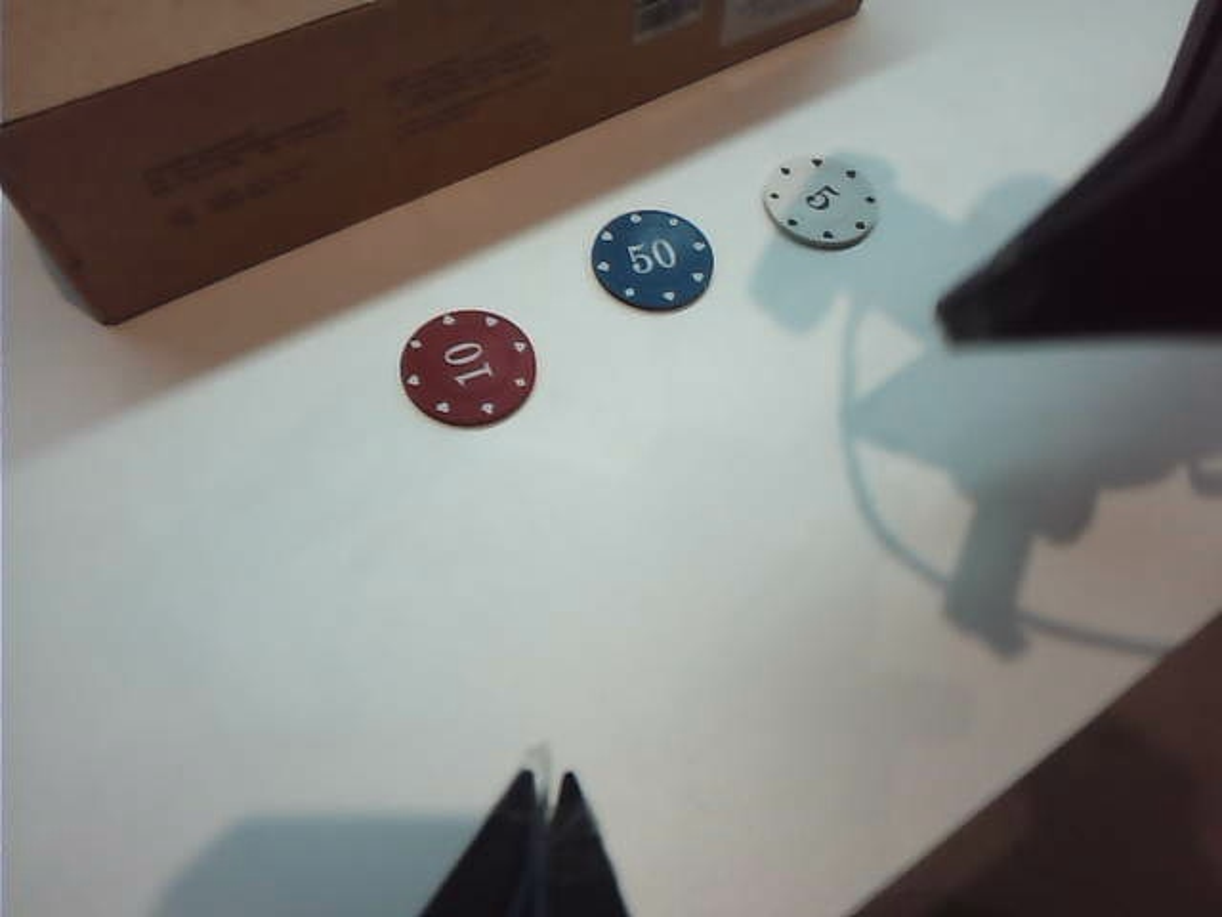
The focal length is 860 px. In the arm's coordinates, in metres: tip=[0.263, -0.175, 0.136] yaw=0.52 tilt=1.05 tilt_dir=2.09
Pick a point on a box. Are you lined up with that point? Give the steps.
Box: pixel (163, 182)
Where the gripper would land if lowered vertically: (568, 901)
Offset right in the picture ~ -0.114 m
Offset up in the picture ~ 0.160 m
Picture right, in the arm's axes = (cos(yaw), sin(yaw)) = (cos(0.52), sin(0.52)) = (0.868, 0.497)
Picture up, in the arm's axes = (-sin(yaw), cos(yaw)) = (-0.497, 0.868)
Move = offset right * picture right + offset up * picture up = -0.114 * (0.868, 0.497) + 0.160 * (-0.497, 0.868) = (-0.178, 0.082) m
Target = tip + move = (0.263, -0.175) + (-0.178, 0.082) = (0.085, -0.093) m
Length of the move = sqrt((-0.178)**2 + 0.082**2) = 0.196 m
Lined up (within 0.02 m)? 0.196 >= 0.02, so no
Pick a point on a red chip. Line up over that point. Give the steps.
Red chip: pixel (468, 362)
Where the gripper would land if lowered vertically: (568, 901)
Offset right in the picture ~ -0.037 m
Offset up in the picture ~ 0.137 m
Picture right, in the arm's axes = (cos(yaw), sin(yaw)) = (cos(0.52), sin(0.52)) = (0.868, 0.497)
Picture up, in the arm's axes = (-sin(yaw), cos(yaw)) = (-0.497, 0.868)
Move = offset right * picture right + offset up * picture up = -0.037 * (0.868, 0.497) + 0.137 * (-0.497, 0.868) = (-0.100, 0.101) m
Target = tip + move = (0.263, -0.175) + (-0.100, 0.101) = (0.163, -0.074) m
Length of the move = sqrt((-0.100)**2 + 0.101**2) = 0.142 m
Lined up to begin with (within 0.02 m)? 0.142 >= 0.02, so no
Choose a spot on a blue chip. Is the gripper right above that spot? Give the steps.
Blue chip: pixel (652, 258)
Where the gripper would land if lowered vertically: (568, 901)
Offset right in the picture ~ 0.016 m
Offset up in the picture ~ 0.181 m
Picture right, in the arm's axes = (cos(yaw), sin(yaw)) = (cos(0.52), sin(0.52)) = (0.868, 0.497)
Picture up, in the arm's axes = (-sin(yaw), cos(yaw)) = (-0.497, 0.868)
Move = offset right * picture right + offset up * picture up = 0.016 * (0.868, 0.497) + 0.181 * (-0.497, 0.868) = (-0.076, 0.165) m
Target = tip + move = (0.263, -0.175) + (-0.076, 0.165) = (0.187, -0.010) m
Length of the move = sqrt((-0.076)**2 + 0.165**2) = 0.182 m
Lined up (within 0.02 m)? 0.182 >= 0.02, so no
